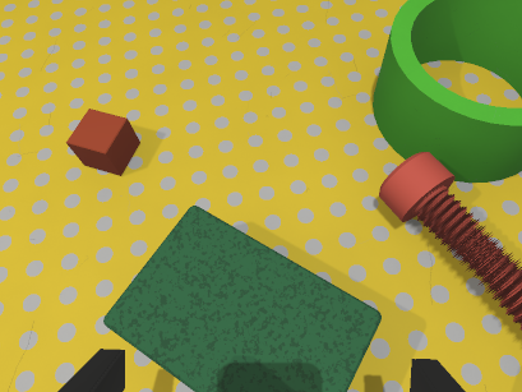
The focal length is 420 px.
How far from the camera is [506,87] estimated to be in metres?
0.236

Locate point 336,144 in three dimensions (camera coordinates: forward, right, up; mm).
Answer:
(225, 41, 28)

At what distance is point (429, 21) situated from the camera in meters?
0.216

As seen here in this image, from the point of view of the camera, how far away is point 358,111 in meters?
0.234

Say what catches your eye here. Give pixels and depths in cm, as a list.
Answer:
- bolt (517, 290): 16.3 cm
- cube (103, 141): 20.6 cm
- sponge (244, 322): 15.4 cm

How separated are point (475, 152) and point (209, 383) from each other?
0.488 feet

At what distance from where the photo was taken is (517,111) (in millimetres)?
170

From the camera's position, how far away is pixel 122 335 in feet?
0.507

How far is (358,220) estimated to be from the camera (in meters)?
0.204

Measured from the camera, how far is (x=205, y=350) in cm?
15.0

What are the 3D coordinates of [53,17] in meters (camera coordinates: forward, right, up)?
(0.286, -0.143, 0.123)

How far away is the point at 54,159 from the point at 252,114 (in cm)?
11.3

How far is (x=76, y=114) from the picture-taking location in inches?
9.64

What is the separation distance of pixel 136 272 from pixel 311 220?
8.7 centimetres
